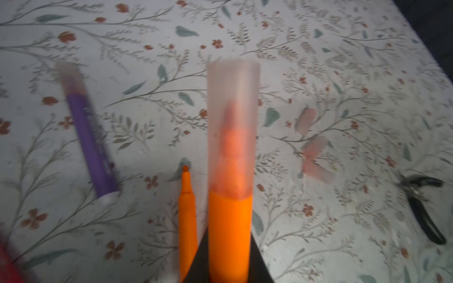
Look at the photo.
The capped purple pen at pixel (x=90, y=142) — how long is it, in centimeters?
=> 14.0 cm.
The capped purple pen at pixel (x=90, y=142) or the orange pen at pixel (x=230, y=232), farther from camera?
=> The capped purple pen.
